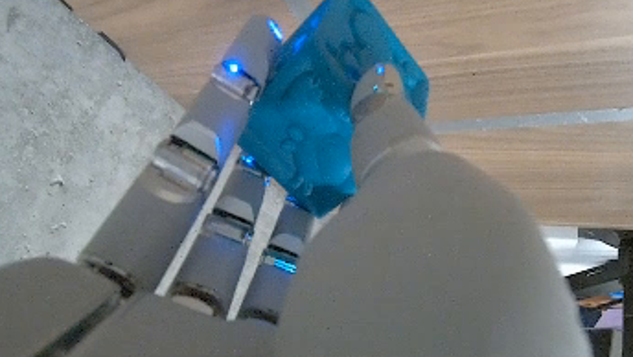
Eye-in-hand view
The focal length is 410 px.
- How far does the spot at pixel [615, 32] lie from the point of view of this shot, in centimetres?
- roughly 27.6 cm
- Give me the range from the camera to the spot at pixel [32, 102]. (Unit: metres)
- roughly 0.378 m
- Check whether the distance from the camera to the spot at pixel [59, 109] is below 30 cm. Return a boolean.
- false
